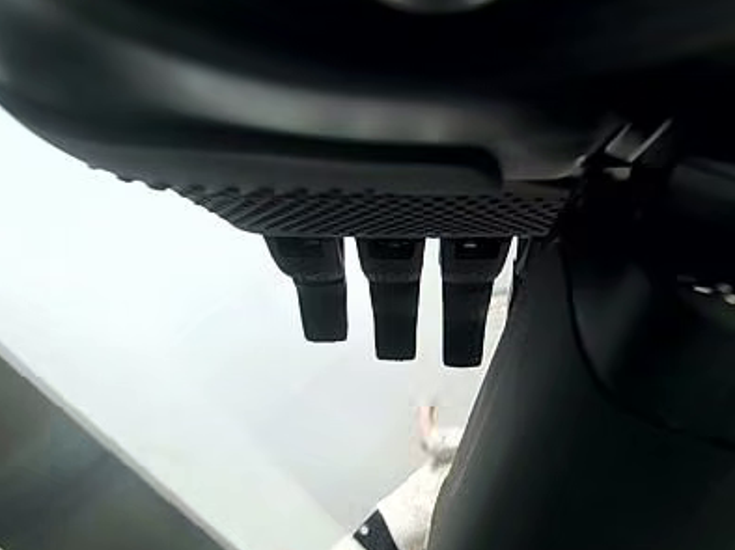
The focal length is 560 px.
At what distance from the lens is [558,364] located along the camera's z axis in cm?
5.7

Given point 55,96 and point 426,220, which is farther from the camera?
point 426,220

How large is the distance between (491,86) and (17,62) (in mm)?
41

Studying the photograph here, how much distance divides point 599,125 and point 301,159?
0.03m

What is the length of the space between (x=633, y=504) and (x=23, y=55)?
71mm

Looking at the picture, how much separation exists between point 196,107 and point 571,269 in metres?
0.04

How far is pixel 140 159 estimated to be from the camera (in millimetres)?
61

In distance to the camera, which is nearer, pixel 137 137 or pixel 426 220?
pixel 137 137

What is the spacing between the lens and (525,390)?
6.1 centimetres

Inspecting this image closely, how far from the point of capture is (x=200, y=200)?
8.4 centimetres

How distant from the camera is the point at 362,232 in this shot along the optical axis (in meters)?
0.10

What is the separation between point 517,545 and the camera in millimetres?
62

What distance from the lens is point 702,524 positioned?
0.177 ft

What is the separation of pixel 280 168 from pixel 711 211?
0.141 feet

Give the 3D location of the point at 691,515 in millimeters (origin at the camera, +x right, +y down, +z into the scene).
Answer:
(34, 25, 54)

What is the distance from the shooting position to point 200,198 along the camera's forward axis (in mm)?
82

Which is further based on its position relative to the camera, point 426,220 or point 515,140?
point 426,220

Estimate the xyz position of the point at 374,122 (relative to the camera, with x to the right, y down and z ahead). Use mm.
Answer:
(1, -14, 55)

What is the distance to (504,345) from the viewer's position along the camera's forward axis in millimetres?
68

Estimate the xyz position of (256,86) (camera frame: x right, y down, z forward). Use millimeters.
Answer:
(-9, -16, 53)
